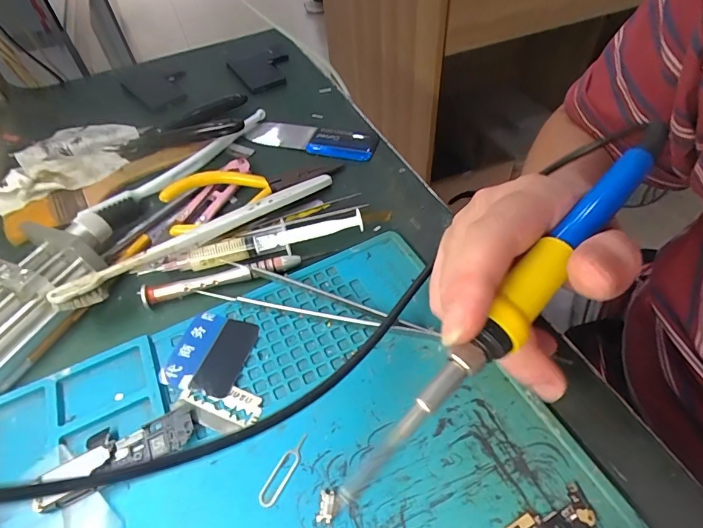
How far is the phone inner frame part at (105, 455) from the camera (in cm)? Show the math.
Endpoints: (32, 504), (194, 423)
True span ≈ 8.3 cm
Apparent span = √((194 - 32)² + (504 - 423)²) = 181 px
Focal length ≈ 420 px
Depth = focal length · true span / apparent span = 420 · 8.3 / 181 = 19.3 cm
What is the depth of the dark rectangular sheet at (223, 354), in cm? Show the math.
Endpoints: (248, 322), (206, 394)
True span ≈ 4.4 cm
Apparent span = √((248 - 206)² + (394 - 322)²) = 83 px
Depth = focal length · true span / apparent span = 420 · 4.4 / 83 = 22.3 cm
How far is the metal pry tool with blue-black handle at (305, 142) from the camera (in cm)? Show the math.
Endpoints: (246, 134), (375, 148)
True span ≈ 10.6 cm
Apparent span = √((375 - 246)² + (148 - 134)²) = 130 px
Depth = focal length · true span / apparent span = 420 · 10.6 / 130 = 34.2 cm
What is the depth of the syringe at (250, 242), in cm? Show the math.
Endpoints: (138, 275), (361, 217)
True span ≈ 14.7 cm
Apparent span = √((361 - 138)² + (275 - 217)²) = 230 px
Depth = focal length · true span / apparent span = 420 · 14.7 / 230 = 26.8 cm
